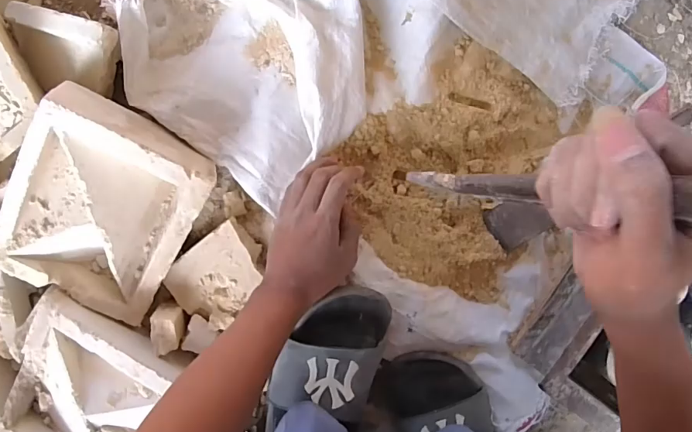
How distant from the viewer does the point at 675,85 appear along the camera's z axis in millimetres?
527

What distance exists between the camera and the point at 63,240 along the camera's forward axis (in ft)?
1.439

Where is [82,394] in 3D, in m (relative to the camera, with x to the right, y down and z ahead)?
(-0.297, 0.191, 0.447)

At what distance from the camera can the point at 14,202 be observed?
39.8cm

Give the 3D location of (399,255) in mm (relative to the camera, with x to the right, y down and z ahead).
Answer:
(59, 44, 525)

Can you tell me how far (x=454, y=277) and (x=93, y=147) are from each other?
41.2 centimetres

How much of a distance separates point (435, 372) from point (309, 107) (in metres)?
0.329

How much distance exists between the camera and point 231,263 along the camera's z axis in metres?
0.507

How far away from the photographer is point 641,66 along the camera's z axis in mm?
524

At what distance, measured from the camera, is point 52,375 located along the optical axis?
44.9 cm

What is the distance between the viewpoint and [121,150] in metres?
0.424

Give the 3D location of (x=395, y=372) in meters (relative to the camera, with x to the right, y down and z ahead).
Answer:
(0.057, 0.180, 0.528)

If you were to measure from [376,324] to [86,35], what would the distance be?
46.3 centimetres

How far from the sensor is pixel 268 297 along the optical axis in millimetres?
459

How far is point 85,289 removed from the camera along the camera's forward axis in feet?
1.547

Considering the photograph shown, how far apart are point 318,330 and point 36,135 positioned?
35.4 cm
